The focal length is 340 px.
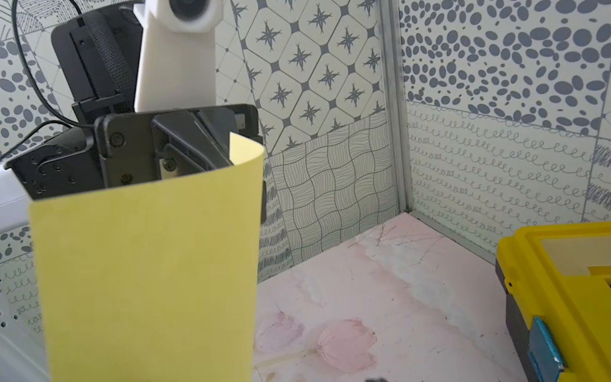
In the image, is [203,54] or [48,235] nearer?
[48,235]

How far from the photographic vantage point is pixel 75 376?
76 mm

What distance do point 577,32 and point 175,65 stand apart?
0.55 metres

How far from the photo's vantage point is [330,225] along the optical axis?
92.4cm

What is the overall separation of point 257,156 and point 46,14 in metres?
0.63

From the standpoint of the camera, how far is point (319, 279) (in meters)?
0.79

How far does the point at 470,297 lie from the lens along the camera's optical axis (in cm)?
68.1

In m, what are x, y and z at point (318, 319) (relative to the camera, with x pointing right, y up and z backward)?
(0.022, -0.241, -0.693)

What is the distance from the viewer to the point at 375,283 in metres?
0.75

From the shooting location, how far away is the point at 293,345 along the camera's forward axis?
648mm

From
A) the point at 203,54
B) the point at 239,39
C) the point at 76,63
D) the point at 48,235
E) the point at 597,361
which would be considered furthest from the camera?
the point at 239,39

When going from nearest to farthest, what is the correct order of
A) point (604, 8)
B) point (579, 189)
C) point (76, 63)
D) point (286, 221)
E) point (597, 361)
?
1. point (76, 63)
2. point (597, 361)
3. point (604, 8)
4. point (579, 189)
5. point (286, 221)

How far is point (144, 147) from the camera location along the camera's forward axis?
0.18 m

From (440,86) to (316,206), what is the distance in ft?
1.19

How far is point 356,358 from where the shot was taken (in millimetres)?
607

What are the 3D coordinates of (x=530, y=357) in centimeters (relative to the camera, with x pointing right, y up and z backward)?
(26.8, -19.0, -45.8)

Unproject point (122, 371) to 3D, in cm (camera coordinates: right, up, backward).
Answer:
(-4.9, -4.5, -8.4)

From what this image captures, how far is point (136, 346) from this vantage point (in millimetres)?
86

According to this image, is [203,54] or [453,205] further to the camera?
[453,205]

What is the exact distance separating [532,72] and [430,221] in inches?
16.23

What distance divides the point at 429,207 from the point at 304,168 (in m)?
0.34

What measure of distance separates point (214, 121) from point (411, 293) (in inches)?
24.66

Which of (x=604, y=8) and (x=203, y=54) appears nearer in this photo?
(x=203, y=54)
